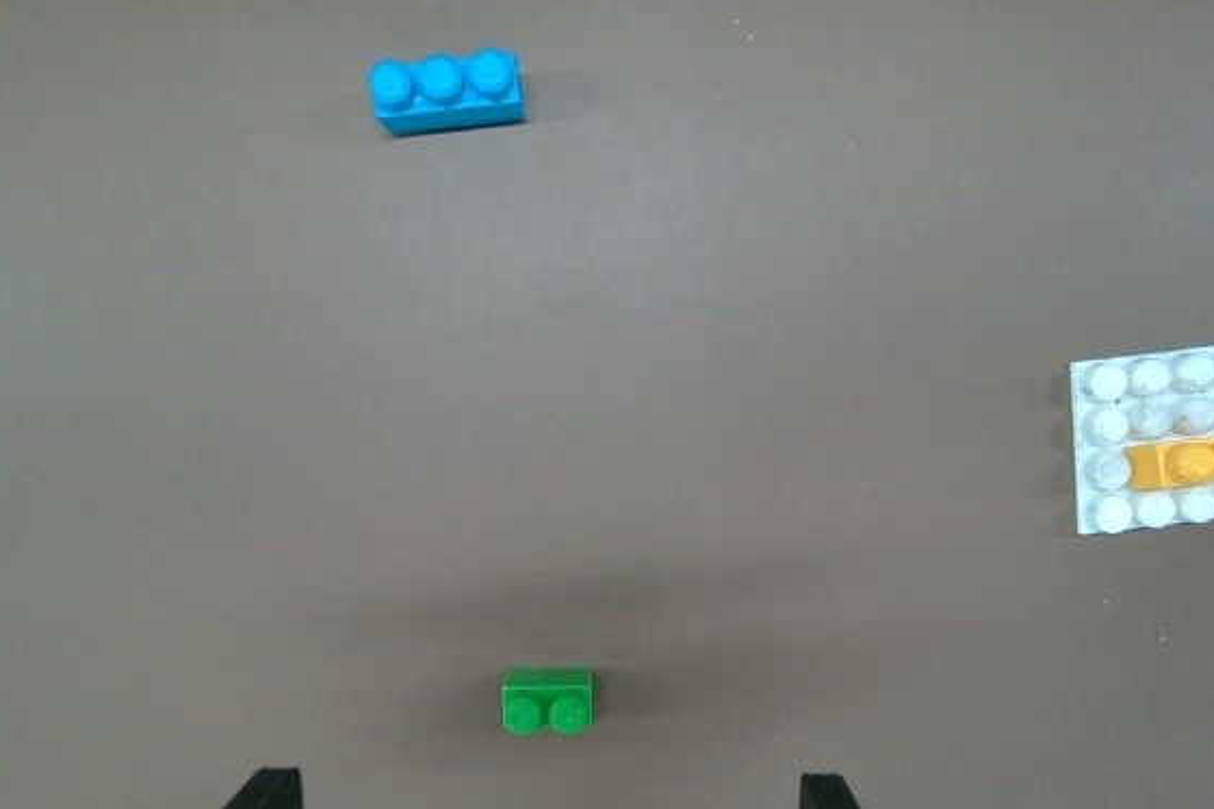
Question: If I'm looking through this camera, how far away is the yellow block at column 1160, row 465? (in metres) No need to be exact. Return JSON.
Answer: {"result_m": 0.57}

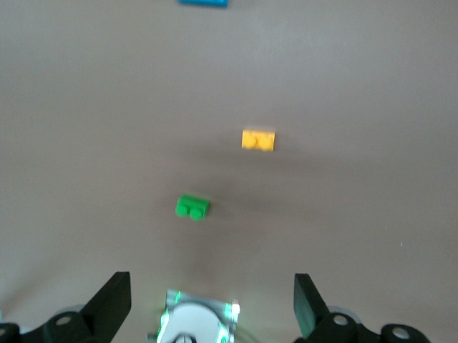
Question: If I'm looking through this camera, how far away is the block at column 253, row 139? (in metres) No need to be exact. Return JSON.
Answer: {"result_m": 0.53}

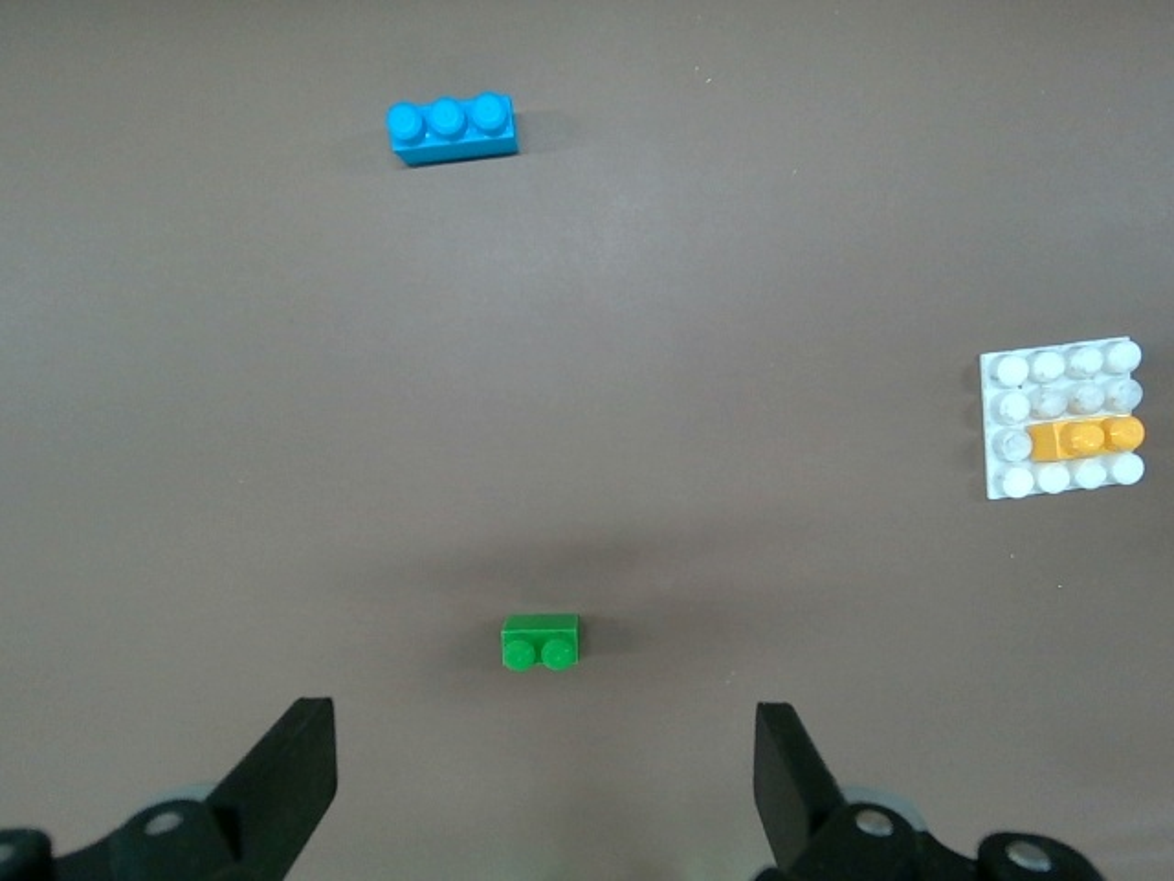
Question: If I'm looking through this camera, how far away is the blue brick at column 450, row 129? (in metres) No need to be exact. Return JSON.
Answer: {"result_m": 0.53}

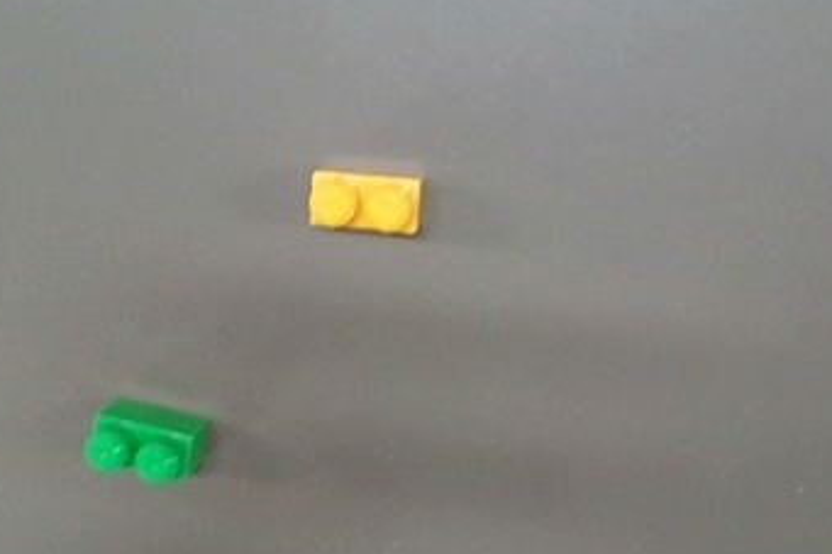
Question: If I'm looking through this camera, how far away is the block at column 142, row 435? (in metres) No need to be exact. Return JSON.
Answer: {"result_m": 0.58}

